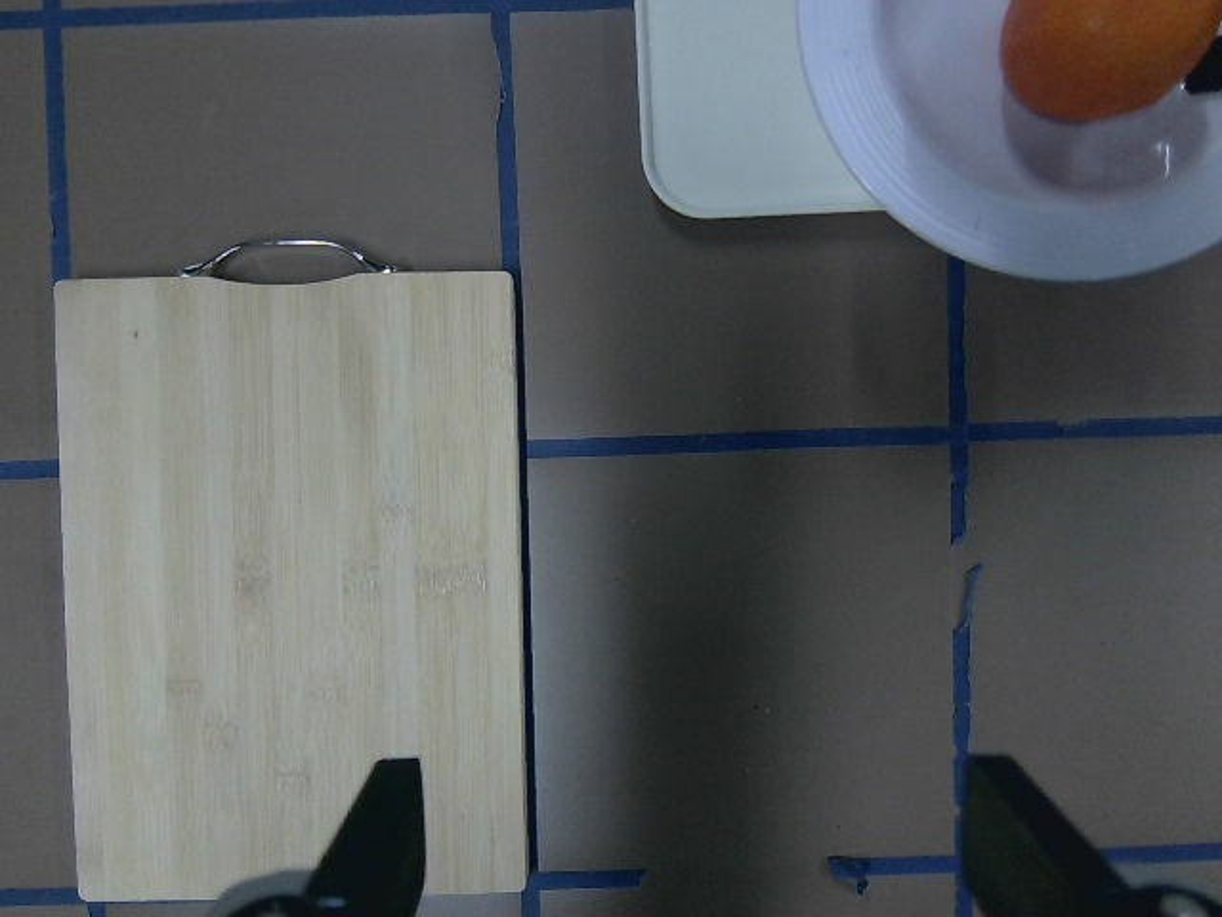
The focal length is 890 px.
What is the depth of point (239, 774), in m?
0.477
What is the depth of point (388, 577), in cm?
47.5
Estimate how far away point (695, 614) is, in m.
0.487
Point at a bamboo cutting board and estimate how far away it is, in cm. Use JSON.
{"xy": [289, 575], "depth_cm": 47.4}
